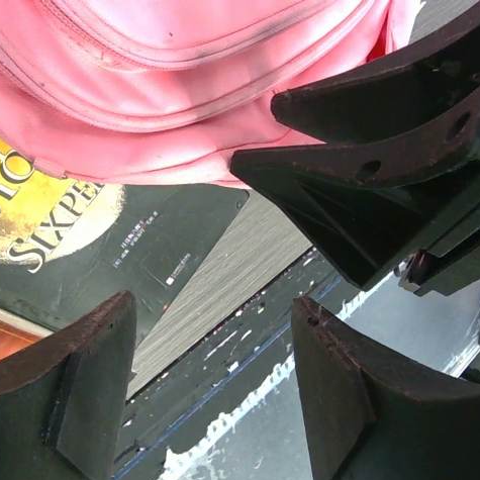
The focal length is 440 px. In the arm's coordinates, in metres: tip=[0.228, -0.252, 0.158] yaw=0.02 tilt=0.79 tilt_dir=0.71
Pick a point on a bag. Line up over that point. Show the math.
Bag: at (122, 88)
Spot straight below the gripper: (76, 206)
Offset right in the picture ~ 0.004 m
Offset up in the picture ~ 0.065 m
Picture right, in the arm's axes = (cos(yaw), sin(yaw)) = (cos(0.02), sin(0.02)) = (1.000, 0.020)
Picture up, in the arm's axes = (-sin(yaw), cos(yaw)) = (-0.020, 1.000)
Move = offset right * picture right + offset up * picture up = 0.004 * (1.000, 0.020) + 0.065 * (-0.020, 1.000) = (0.003, 0.065) m
New position = tip + move = (0.228, -0.252) + (0.003, 0.065) = (0.231, -0.187) m
Distance to move = sqrt(0.003**2 + 0.065**2) = 0.065 m
Lined up before the move (within 0.02 m)? 0.065 >= 0.02, so no
